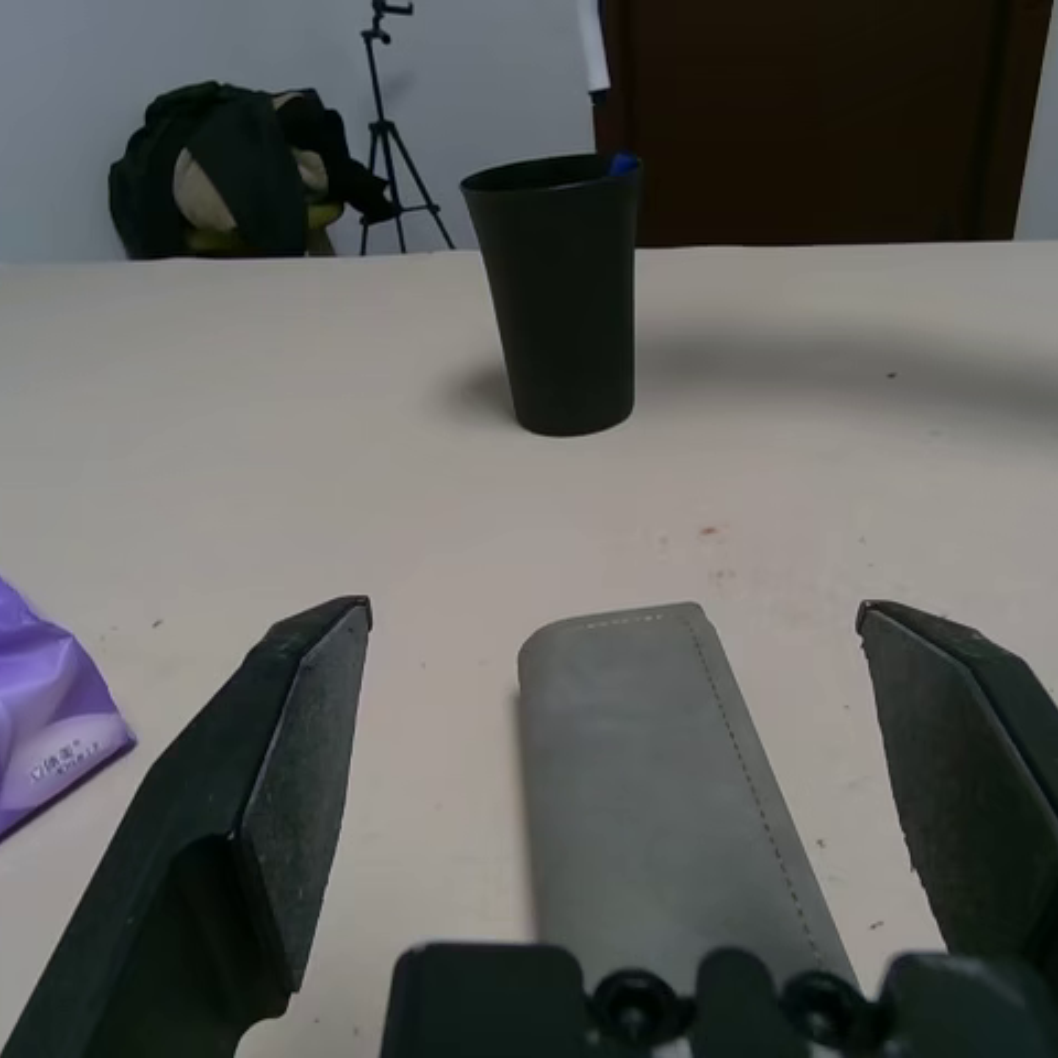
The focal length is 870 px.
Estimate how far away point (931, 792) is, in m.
0.098
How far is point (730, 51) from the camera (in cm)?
187.3
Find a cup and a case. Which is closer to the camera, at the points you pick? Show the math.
Cup: pixel (558, 289), depth ~ 37.2 cm
Case: pixel (675, 772), depth ~ 19.7 cm
Depths: 19.7 < 37.2
Answer: case
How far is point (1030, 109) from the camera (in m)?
1.753
